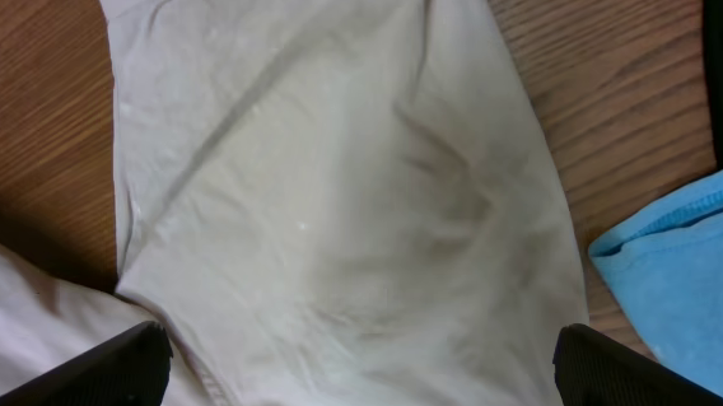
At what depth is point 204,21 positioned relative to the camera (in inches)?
9.32

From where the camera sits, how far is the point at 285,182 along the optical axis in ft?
0.809

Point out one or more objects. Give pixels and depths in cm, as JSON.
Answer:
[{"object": "beige cloth", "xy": [327, 196], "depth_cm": 24.2}]

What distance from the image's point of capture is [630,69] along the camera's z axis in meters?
0.195

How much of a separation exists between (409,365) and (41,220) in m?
0.276

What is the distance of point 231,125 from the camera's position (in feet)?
0.809

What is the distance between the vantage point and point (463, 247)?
23.1cm

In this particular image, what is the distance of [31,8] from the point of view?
0.260m

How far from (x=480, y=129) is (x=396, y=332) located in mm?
129

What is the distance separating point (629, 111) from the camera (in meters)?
0.199

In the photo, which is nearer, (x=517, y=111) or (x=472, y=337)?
(x=517, y=111)

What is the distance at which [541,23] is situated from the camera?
199 millimetres

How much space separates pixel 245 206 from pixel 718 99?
0.250 meters

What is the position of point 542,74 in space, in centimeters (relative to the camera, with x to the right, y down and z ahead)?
(9.1, -6.4, 20.4)

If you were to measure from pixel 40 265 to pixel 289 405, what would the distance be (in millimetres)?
211

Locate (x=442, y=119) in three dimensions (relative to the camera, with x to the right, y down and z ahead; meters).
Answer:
(0.043, -0.045, 0.219)
